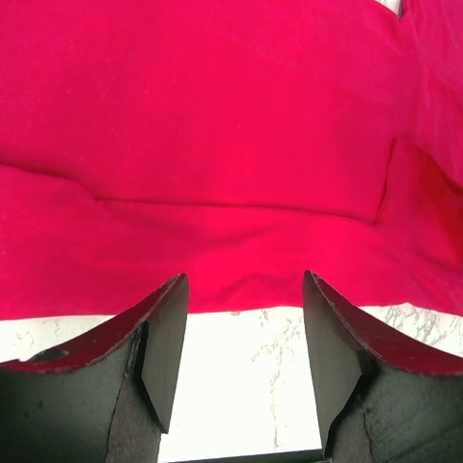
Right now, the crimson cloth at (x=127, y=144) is one hundred eighty-seven millimetres from the gripper tips.
